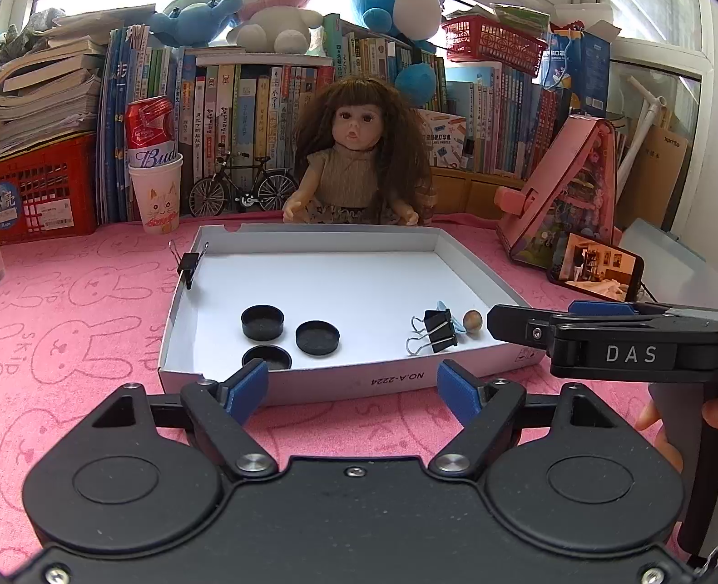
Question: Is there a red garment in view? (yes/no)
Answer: No

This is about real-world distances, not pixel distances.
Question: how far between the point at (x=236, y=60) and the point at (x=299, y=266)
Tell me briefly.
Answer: Around 32.8 centimeters.

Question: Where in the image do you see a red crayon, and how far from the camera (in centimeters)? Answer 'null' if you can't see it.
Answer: null

